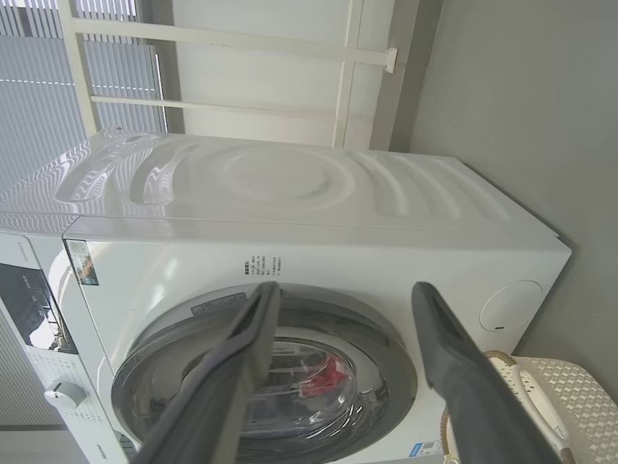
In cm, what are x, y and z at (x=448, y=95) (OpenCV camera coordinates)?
(37.8, -36.7, 92.1)

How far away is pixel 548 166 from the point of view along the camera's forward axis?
0.559m

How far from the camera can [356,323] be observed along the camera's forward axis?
43.6 centimetres

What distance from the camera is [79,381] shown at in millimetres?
503

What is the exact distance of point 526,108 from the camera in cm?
62.2

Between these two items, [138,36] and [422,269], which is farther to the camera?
[138,36]

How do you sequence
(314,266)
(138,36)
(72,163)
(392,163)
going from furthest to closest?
(138,36), (392,163), (72,163), (314,266)

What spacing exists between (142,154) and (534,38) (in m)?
0.743

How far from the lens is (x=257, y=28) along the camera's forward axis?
1.170 m

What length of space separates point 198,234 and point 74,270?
0.151m

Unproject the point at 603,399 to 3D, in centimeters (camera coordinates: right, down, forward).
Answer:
(38.4, 21.6, 38.3)

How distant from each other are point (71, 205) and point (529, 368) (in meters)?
0.634

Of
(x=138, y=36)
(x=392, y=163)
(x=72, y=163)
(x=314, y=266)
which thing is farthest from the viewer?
(x=138, y=36)

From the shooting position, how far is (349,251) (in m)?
0.428

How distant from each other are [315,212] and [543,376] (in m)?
0.381

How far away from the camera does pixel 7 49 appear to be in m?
1.184

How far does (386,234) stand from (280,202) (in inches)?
6.56

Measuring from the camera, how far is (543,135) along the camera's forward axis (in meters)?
0.575

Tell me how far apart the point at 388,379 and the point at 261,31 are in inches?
44.90

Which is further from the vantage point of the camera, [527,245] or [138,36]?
[138,36]

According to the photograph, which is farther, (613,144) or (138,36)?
(138,36)

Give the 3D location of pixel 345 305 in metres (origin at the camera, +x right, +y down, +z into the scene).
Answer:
(0.047, 0.098, 0.439)

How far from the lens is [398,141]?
1.174m
